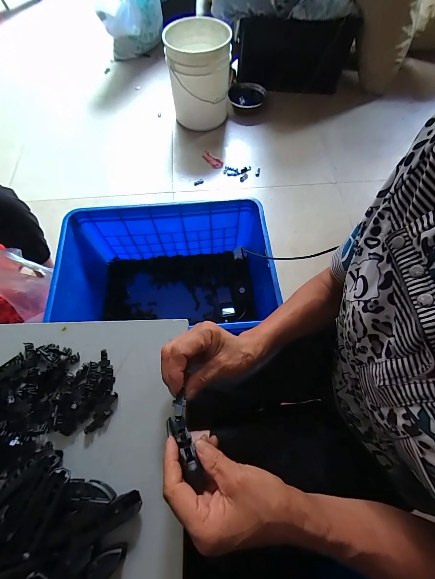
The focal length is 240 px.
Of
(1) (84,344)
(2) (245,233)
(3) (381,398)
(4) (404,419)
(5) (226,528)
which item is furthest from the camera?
(2) (245,233)

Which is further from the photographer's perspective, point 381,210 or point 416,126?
point 416,126

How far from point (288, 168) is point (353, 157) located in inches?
12.94

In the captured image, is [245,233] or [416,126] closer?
[245,233]

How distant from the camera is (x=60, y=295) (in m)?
0.721

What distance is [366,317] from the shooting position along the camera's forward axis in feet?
0.855

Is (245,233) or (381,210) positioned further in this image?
(245,233)

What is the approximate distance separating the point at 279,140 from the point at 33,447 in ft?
5.049

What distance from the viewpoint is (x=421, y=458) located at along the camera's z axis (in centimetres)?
21.2

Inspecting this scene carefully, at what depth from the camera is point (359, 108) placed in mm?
1413

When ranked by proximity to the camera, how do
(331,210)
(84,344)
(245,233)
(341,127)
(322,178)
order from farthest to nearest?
1. (341,127)
2. (322,178)
3. (331,210)
4. (245,233)
5. (84,344)

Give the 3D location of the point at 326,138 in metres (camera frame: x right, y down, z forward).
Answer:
(0.580, -0.806, 1.303)

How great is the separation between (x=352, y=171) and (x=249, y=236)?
740 millimetres

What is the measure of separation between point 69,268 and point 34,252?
0.115 metres

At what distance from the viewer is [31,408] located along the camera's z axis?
30.0 centimetres

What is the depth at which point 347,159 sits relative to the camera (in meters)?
1.232

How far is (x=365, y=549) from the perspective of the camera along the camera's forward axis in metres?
0.212

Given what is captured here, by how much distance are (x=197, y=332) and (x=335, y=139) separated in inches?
58.22

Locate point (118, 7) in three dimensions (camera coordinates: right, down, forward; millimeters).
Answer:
(-607, -1734, 1502)

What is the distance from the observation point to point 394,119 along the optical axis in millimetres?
1301

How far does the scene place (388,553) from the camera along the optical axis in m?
0.218

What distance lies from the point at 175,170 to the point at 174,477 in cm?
130.3

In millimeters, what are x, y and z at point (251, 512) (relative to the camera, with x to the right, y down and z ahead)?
(27, 179, 196)
